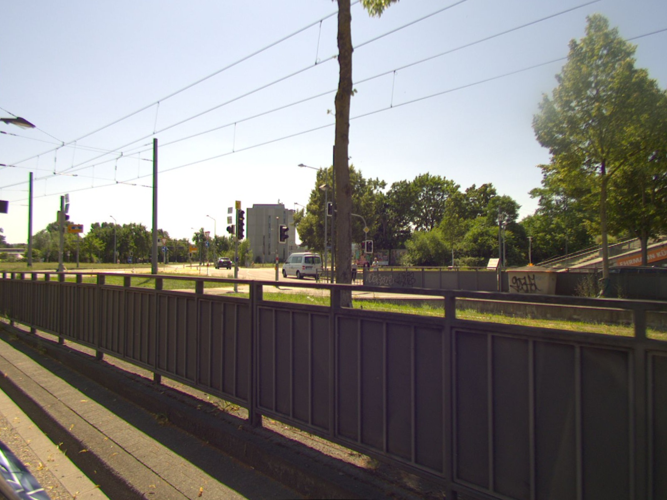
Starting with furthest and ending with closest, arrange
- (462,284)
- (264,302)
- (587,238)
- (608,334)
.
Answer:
1. (587,238)
2. (462,284)
3. (264,302)
4. (608,334)

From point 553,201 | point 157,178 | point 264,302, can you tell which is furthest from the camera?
point 553,201

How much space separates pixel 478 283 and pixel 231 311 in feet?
27.9

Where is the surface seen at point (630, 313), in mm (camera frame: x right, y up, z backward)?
(6467, -1347, -9114)

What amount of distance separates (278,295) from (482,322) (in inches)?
342

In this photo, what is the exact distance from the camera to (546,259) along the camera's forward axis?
62540mm

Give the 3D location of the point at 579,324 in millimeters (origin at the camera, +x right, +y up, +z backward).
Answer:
(5643, -1655, -9579)

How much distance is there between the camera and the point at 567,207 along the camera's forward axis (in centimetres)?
6331

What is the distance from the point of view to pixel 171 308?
38.0 feet

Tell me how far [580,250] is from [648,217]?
41.0 m

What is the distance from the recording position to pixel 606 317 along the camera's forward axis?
9376mm

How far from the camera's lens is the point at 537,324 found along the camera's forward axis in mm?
9195

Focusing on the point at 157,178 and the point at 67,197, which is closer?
the point at 67,197

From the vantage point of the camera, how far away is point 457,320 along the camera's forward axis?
9.76 m

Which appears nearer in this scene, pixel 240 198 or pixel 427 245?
pixel 240 198

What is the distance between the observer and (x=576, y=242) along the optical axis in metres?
56.5

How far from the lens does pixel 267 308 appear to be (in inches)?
474

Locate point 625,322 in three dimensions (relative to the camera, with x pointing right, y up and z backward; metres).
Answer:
(6.41, -1.55, -9.17)

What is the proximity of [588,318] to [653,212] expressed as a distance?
15221mm

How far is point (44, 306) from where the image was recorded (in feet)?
19.9

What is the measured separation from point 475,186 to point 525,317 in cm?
6915

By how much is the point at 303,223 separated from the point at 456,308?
4005cm

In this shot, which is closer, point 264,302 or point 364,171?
point 264,302
